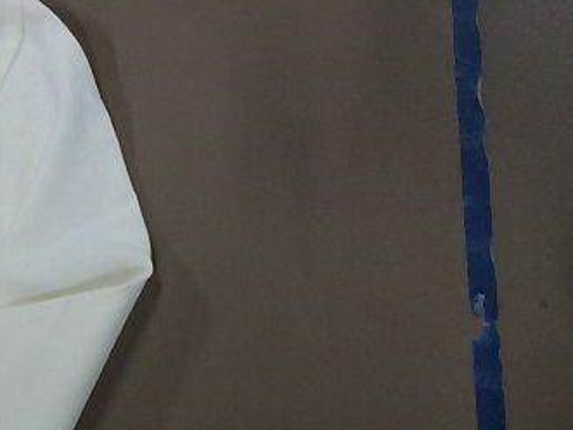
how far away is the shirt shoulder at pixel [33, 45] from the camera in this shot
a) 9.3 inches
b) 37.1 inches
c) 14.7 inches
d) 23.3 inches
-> c
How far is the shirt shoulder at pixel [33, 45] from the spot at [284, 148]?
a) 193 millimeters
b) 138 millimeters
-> b
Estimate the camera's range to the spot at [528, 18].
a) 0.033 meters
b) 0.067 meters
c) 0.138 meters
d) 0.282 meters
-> d
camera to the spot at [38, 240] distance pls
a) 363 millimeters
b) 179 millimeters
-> a
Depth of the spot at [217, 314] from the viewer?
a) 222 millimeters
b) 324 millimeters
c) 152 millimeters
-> b
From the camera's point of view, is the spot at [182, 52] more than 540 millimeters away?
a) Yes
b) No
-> b
